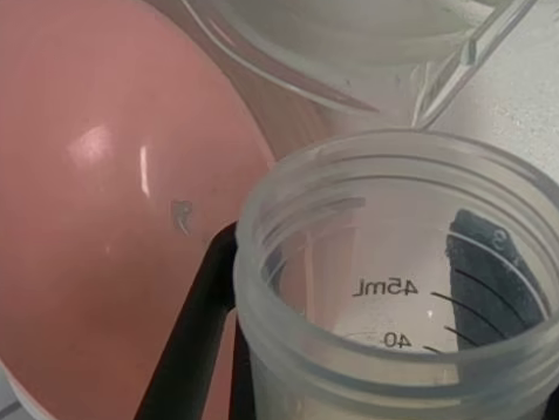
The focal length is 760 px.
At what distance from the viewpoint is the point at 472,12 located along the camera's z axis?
0.718ft

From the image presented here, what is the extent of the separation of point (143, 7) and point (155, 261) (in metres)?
0.131

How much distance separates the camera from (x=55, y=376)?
26.8cm

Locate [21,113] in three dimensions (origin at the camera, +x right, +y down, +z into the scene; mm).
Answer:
(-89, -33, 267)

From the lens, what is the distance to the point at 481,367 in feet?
0.241

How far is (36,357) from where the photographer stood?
0.270 m

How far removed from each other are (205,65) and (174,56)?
6.8 centimetres

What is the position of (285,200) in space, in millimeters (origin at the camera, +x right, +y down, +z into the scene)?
(1, -1, 109)

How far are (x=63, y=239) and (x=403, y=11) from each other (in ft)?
0.490

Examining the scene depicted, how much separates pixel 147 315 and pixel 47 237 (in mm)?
47

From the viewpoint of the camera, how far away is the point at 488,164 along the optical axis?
107mm

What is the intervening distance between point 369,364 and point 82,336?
0.734 ft

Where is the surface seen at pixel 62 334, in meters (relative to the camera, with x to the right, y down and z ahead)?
(-0.080, 0.046, 0.278)

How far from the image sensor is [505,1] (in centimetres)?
21.4

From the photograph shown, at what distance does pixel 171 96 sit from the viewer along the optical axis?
0.864 feet

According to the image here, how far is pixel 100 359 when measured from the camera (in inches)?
10.86

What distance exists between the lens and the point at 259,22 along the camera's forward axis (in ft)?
0.847

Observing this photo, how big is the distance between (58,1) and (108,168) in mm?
80
